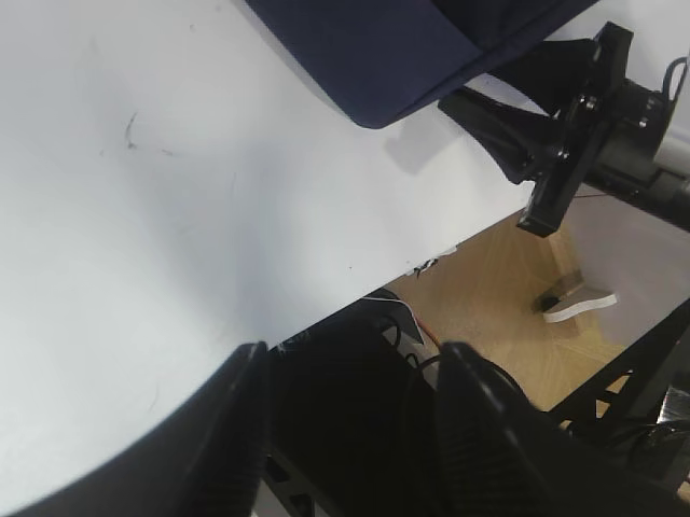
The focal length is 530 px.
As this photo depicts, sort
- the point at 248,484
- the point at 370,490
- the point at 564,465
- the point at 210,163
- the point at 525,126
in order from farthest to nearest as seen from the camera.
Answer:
the point at 370,490 > the point at 210,163 > the point at 525,126 > the point at 248,484 > the point at 564,465

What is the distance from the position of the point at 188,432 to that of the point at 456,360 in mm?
52

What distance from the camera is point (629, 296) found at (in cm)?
127.2

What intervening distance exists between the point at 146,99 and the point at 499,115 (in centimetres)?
20.0

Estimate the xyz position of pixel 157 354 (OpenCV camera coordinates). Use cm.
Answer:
(-11.0, 6.7, 31.5)

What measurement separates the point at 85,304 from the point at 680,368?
52.9 centimetres

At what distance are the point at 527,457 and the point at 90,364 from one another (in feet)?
0.936

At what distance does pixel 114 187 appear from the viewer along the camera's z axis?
0.994 ft

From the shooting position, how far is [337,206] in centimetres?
35.7

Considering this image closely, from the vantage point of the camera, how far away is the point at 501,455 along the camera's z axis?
3.05 inches

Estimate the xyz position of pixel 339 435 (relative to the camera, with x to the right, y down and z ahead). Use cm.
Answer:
(-0.8, 25.8, 70.5)

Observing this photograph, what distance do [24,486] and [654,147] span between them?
0.376 m

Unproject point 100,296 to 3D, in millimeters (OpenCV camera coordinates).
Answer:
(-138, 32, 302)

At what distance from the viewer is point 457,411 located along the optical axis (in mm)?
102

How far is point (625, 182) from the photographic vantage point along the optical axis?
27.6cm

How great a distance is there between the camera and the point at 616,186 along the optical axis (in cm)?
28.0

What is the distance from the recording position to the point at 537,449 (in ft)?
0.248

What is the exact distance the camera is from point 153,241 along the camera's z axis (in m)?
0.312

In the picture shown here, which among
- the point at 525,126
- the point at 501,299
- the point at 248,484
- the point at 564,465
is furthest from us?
the point at 501,299

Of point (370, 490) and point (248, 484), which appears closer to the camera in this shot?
point (248, 484)

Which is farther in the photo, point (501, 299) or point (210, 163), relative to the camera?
point (501, 299)

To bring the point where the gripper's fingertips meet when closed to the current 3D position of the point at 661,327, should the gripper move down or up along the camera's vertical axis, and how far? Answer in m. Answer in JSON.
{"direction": "down", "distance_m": 0.055}

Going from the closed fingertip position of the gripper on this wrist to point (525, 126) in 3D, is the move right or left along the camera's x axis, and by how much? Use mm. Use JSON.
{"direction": "right", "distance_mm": 92}

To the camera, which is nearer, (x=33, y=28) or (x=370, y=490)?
(x=33, y=28)

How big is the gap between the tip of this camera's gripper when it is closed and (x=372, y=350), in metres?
0.776

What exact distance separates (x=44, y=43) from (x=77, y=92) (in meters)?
0.029

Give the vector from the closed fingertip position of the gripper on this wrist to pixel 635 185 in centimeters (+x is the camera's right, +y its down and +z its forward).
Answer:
(14.7, -6.0, 15.4)
